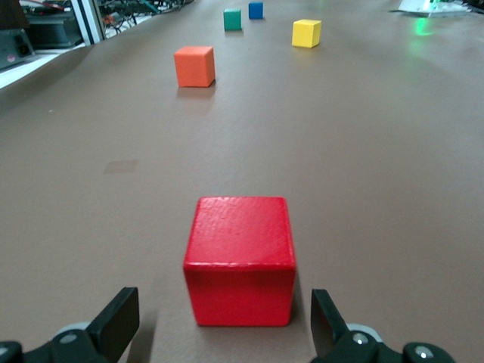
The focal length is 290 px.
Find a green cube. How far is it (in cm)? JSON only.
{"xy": [232, 19], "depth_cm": 84.0}
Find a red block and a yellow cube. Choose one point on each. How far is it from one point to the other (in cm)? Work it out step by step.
Red block: at (239, 264), depth: about 12.6 cm
Yellow cube: at (306, 30), depth: about 64.1 cm
Offset across the image: about 39.9 cm
Depth offset = 64.1 - 12.6 = 51.5 cm
Straight-line distance = sqrt(offset across the image^2 + depth offset^2) = sqrt(39.9^2 + 51.5^2) = 65.1 cm
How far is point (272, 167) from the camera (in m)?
0.271
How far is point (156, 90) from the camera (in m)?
0.447
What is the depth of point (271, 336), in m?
0.146
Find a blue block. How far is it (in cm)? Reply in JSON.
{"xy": [255, 11], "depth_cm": 101.7}
